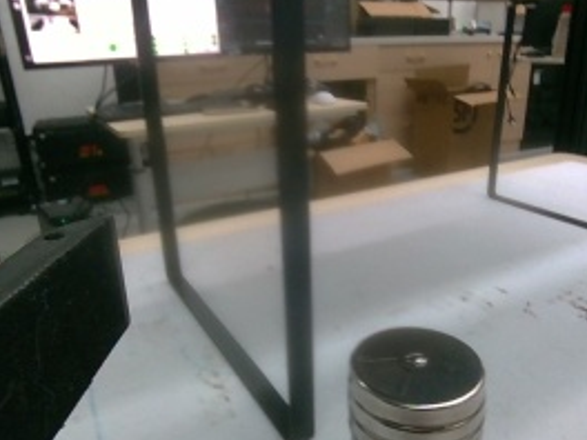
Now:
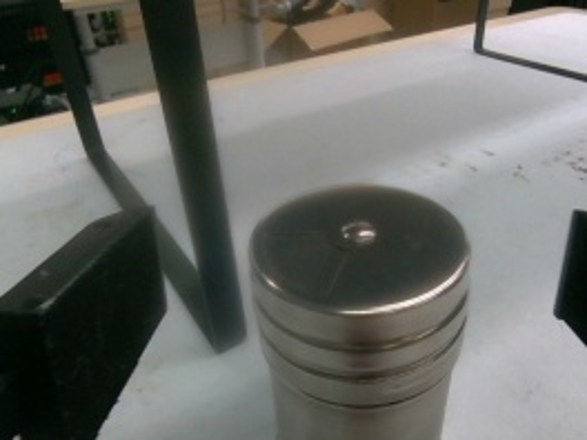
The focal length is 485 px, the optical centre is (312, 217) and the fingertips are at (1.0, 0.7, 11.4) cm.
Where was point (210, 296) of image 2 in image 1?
[294, 405]
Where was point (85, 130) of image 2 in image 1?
[168, 255]
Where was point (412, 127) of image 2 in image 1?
[437, 265]
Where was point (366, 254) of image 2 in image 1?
[422, 373]
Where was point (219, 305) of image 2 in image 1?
[298, 411]
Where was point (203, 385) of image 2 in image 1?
out of view
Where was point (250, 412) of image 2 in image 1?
out of view
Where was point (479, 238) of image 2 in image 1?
[495, 363]
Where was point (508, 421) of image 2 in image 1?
out of view
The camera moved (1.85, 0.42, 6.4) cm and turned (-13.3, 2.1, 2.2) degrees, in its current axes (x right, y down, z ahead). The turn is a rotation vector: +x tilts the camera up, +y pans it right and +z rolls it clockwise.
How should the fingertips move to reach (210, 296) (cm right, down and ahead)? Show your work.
Match in image 1: (294, 405)
Lens distortion: small
With the camera's turn undone = (294, 405) rotated by (13.3, -2.1, -2.2) degrees = (282, 285)
Parallax in x = 282 − 210 = 72 px
Pixels from centre = 282 − 312 = -30 px
Depth = (focal length × move right − pixels from centre × move ahead) ÷ parallax = (485 × 1.85 − (-30) × 6.4) ÷ 72 = (897.25 − (-192)) ÷ 72 = 1089.25 ÷ 72 = 15.1 cm
Right of the camera = (x − centre x) × depth ÷ focal length = (210 − 312) × 15.1 ÷ 485 = -3.2 cm
Down from the camera = (y − centre y) × depth ÷ focal length = (296 − 217) × 15.1 ÷ 485 = 2.5 cm
Offset = (right, down, depth) − fingertips = (-3.2, 2.5, 15.1) − (1.0, 0.7, 11.4) = (-4.2, 1.8, 3.7) cm
Between the fingers? no
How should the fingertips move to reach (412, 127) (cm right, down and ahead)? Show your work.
Match in image 1: (437, 265)
Lens distortion: small
With the camera's turn undone = (437, 265) rotated by (13.3, -2.1, -2.2) degrees = (418, 147)
Parallax in y = 147 − 127 = 20 px
Pixels from centre = 147 − 217 = -70 px
Depth = (focal length × move down − pixels from centre × move ahead) ÷ parallax = (485 × 0.42 − (-70) × 6.4) ÷ 20 = (203.7 − (-448)) ÷ 20 = 651.7 ÷ 20 = 32.6 cm
Right of the camera = (x − centre x) × depth ÷ focal length = (412 − 312) × 32.6 ÷ 485 = 6.7 cm
Down from the camera = (y − centre y) × depth ÷ focal length = (127 − 217) × 32.6 ÷ 485 = -6.0 cm
Offset = (right, down, depth) − fingertips = (6.7, -6.0, 32.6) − (1.0, 0.7, 11.4) = (5.7, -6.7, 21.2) cm
Between the fingers? no
